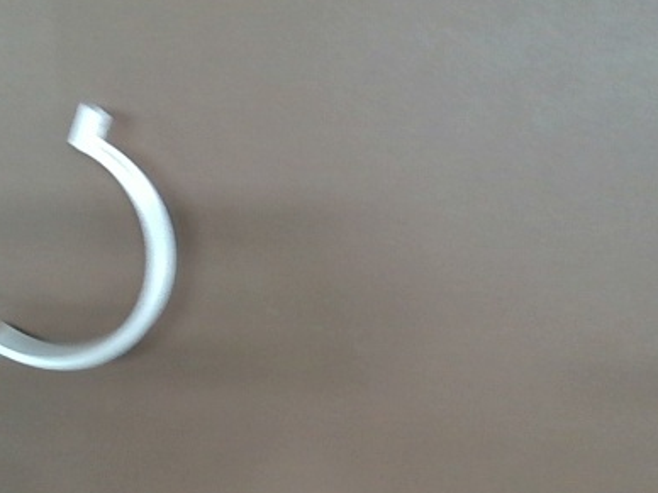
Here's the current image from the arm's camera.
The estimated depth of the surface at (x=346, y=276) from the camera is 427 millimetres.
The camera is separated from the surface at (x=70, y=188) by 419 millimetres.
From where the picture was taken, the surface at (x=146, y=251) is about 426 millimetres away.
The depth at the surface at (x=206, y=78) is 405 millimetres.
In camera coordinates, the surface at (x=165, y=256) has a depth of 412 millimetres.
